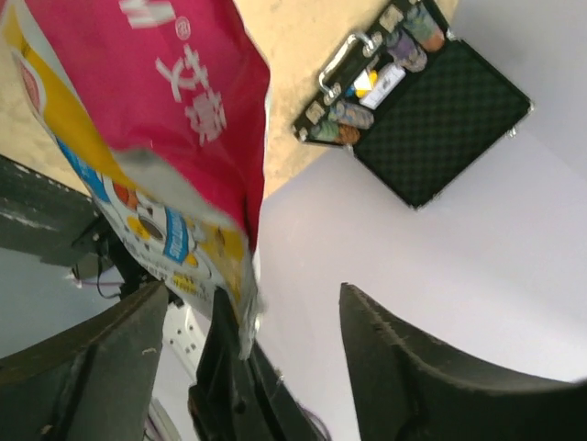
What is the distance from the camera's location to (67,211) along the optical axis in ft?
1.65

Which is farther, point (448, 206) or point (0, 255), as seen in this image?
point (448, 206)

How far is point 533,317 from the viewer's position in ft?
2.65

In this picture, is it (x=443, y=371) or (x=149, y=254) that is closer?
(x=443, y=371)

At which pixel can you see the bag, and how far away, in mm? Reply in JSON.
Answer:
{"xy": [155, 120], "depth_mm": 178}

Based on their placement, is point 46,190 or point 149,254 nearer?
point 149,254

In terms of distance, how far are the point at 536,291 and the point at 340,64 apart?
59.9 centimetres

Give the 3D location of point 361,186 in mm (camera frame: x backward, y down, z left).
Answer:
(-913, -79, -155)

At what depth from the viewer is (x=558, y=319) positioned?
2.624 feet

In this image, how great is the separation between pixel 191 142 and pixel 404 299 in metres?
0.75

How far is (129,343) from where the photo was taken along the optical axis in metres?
0.10

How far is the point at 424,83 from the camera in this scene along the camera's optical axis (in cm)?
80.5

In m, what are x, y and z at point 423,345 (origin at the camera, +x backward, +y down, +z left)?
(-0.088, 0.028, -0.028)

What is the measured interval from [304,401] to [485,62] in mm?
762

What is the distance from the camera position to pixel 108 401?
8.9 cm

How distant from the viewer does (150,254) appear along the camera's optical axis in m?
0.30

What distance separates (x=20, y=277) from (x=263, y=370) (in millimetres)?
460

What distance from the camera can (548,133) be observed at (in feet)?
2.81
